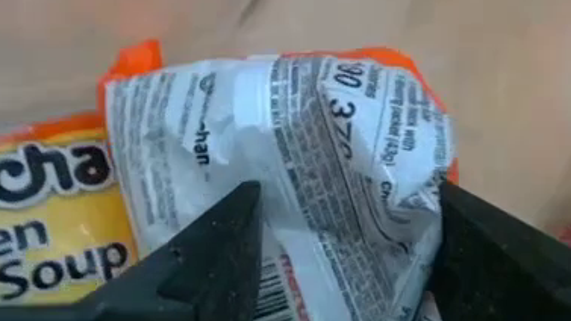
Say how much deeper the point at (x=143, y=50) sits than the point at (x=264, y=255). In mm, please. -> around 43 millimetres
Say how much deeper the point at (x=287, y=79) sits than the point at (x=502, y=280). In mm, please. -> around 34 millimetres
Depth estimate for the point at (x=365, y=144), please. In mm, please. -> around 97 millimetres
